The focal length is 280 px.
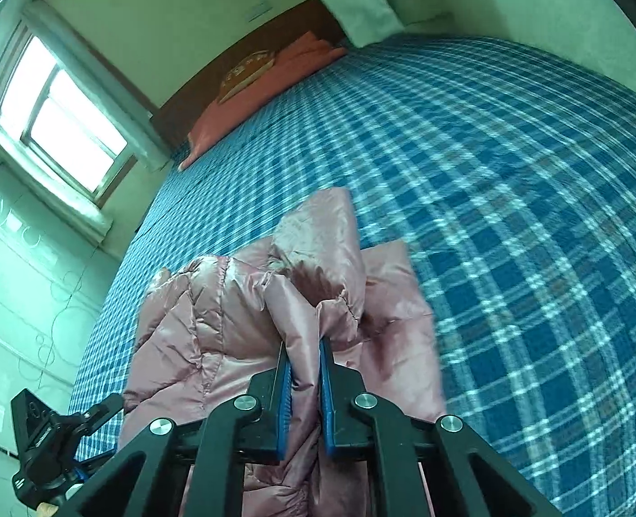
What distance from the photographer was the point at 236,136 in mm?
995

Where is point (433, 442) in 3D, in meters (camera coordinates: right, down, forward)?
(0.034, 0.051, 0.061)

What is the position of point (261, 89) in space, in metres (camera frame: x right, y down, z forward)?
(-0.252, -0.793, 1.115)

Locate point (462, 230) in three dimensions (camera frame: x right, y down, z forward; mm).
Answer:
(123, -26, 216)

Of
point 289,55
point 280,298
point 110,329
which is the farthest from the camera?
point 289,55

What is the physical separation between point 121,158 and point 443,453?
2400 millimetres

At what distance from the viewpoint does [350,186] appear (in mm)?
342

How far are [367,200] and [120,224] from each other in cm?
241.2

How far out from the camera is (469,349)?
0.522ft

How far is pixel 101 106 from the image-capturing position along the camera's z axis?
1154 mm

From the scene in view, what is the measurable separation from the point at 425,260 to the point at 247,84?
4.341ft

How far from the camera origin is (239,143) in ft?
2.817

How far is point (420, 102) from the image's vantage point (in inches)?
15.32

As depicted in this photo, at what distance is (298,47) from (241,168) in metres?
0.988

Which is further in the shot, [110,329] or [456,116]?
[110,329]

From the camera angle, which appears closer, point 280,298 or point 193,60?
point 280,298

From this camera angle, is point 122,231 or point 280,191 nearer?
point 280,191

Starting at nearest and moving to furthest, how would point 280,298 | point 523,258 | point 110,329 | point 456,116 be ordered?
1. point 280,298
2. point 523,258
3. point 456,116
4. point 110,329

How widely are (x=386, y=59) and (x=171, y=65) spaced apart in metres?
1.406

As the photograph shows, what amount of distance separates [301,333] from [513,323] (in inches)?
5.64

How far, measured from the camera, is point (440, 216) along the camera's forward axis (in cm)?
23.7

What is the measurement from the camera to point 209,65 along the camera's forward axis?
1.285 m

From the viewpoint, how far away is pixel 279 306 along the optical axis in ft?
0.405
